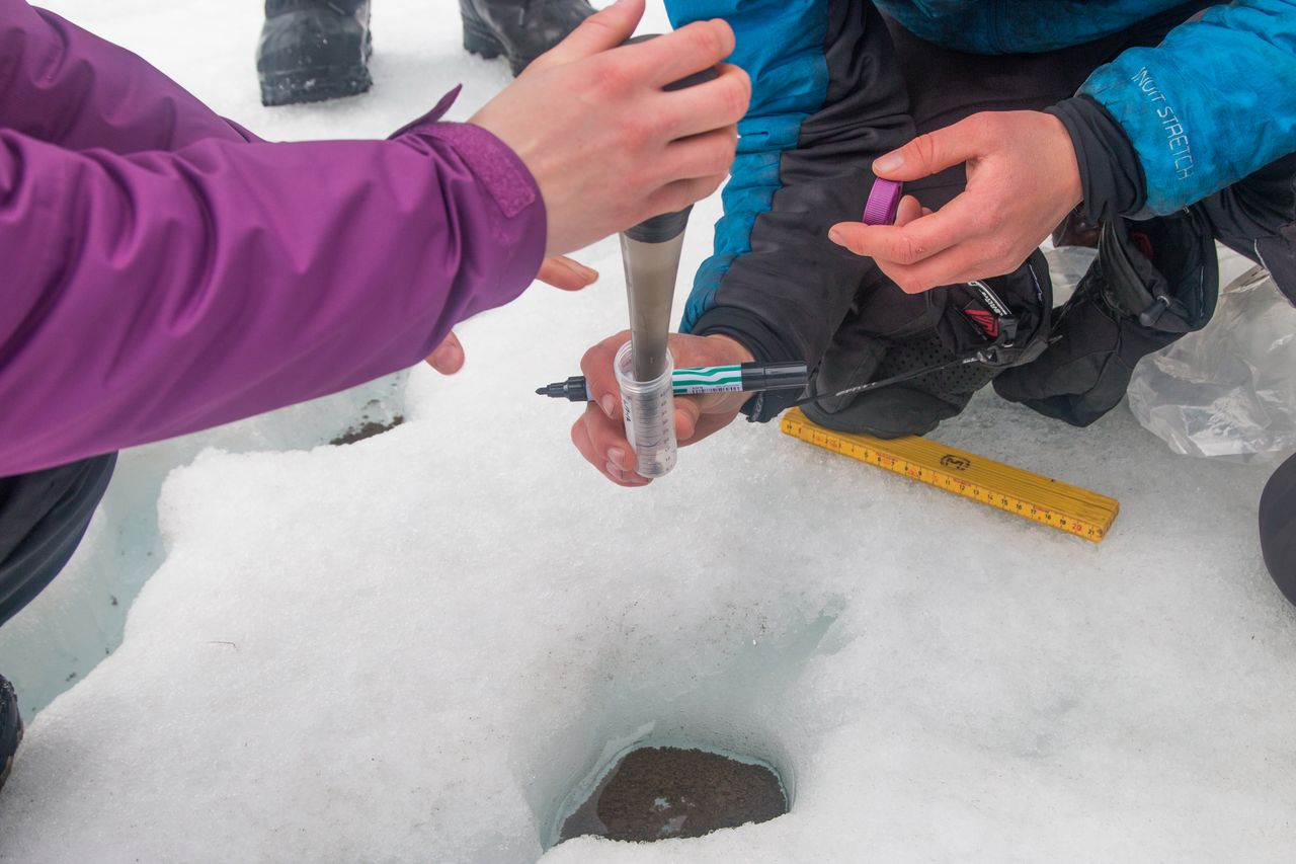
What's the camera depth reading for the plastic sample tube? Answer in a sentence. Along the camera's viewing axis, the plastic sample tube is 0.696m out.
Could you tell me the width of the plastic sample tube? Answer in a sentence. The breadth of the plastic sample tube is about 0.026m.
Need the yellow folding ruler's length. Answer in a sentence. Lengthwise, the yellow folding ruler comes in at around 0.223m.
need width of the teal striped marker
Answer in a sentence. The span of the teal striped marker from edge to edge is 0.014m.
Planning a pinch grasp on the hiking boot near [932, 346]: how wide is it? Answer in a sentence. To fit around the hiking boot near [932, 346], the fingers should spread 0.092m.
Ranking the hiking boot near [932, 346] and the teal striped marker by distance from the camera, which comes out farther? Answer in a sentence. Between the teal striped marker and the hiking boot near [932, 346], the one that lies farther from the camera is the hiking boot.
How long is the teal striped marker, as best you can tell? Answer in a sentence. End to end, the teal striped marker spans about 0.140m.
